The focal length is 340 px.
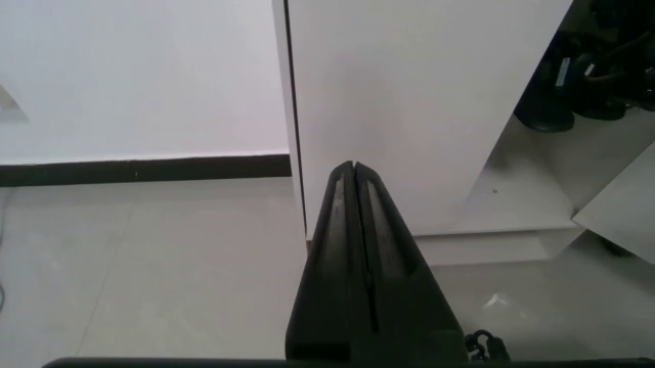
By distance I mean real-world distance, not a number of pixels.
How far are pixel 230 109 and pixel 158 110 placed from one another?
0.102m

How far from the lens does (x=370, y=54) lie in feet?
0.728

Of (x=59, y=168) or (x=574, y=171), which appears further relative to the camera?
(x=59, y=168)

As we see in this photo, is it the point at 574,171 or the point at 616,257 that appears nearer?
the point at 574,171

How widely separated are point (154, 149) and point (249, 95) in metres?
0.186

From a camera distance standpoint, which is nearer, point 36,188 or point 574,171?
point 574,171

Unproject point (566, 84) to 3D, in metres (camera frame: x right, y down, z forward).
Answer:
(0.219, -0.094, 0.296)

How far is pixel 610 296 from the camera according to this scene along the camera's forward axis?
1.548ft

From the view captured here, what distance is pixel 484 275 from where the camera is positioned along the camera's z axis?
0.489 m

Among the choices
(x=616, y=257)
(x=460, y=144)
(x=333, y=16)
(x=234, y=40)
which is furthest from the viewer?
(x=616, y=257)

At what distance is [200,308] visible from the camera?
1.482 feet

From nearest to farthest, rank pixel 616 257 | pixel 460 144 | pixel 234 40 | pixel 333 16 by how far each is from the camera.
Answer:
pixel 333 16
pixel 460 144
pixel 234 40
pixel 616 257

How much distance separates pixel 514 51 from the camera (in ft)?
0.739

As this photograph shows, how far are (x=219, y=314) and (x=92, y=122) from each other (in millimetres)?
330

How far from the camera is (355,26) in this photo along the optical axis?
0.677 feet

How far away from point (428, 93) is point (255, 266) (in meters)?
0.350

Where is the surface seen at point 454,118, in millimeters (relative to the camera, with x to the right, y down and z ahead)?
(105, -56, 267)

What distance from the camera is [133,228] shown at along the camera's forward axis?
51.7 centimetres

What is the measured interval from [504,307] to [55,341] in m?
0.602

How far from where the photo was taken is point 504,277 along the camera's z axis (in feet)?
1.600

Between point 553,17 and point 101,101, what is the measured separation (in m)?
0.516

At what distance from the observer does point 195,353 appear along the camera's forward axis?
0.424 meters

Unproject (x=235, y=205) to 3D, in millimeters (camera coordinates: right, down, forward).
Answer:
(-144, 29, 541)
